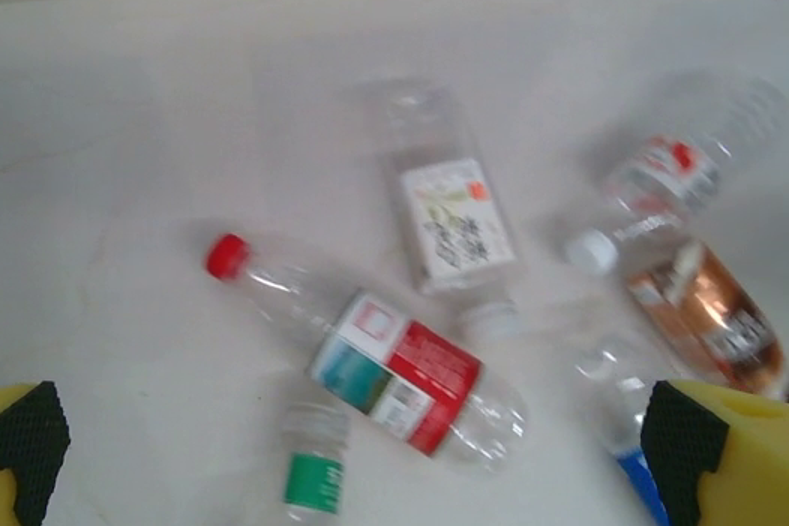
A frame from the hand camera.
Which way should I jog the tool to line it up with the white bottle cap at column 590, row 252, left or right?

Right

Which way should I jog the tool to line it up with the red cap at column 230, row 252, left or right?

Left

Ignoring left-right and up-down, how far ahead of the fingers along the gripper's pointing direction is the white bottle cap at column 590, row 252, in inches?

11.2 in

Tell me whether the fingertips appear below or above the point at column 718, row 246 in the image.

Below

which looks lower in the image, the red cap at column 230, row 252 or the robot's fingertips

The robot's fingertips

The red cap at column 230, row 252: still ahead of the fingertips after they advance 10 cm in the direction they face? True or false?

True

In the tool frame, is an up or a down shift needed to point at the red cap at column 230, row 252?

Down

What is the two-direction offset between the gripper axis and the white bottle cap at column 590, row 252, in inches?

6.7 in right, then 5.7 in down

